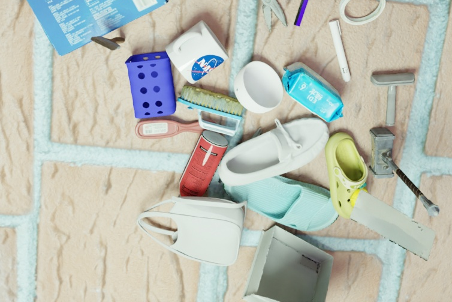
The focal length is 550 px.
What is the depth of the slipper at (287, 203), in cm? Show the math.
Edges: (224, 185), (337, 215)
True size parallel to the image plane ≈ 25.1 cm
Size in pixels = √((337 − 224)² + (215 − 185)²) = 117 px
Depth = focal length × true size ÷ size in pixels = 550 × 25.1 ÷ 117 = 118.0 cm
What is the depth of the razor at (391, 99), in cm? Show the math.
Edges: (392, 73), (392, 126)
True size parallel to the image plane ≈ 11.2 cm
Size in pixels = 126 − 73 = 53 px
Depth = focal length × true size ÷ size in pixels = 550 × 11.2 ÷ 53 = 116.2 cm
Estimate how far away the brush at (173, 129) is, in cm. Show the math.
Edges: (135, 128), (203, 128)
True size parallel to the image plane ≈ 14.2 cm
Size in pixels = 203 − 135 = 68 px
Depth = focal length × true size ÷ size in pixels = 550 × 14.2 ÷ 68 = 114.9 cm
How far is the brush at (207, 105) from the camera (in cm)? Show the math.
Edges: (177, 100), (243, 118)
True size parallel to the image plane ≈ 14.1 cm
Size in pixels = √((243 − 177)² + (118 − 100)²) = 68 px
Depth = focal length × true size ÷ size in pixels = 550 × 14.1 ÷ 68 = 114.0 cm
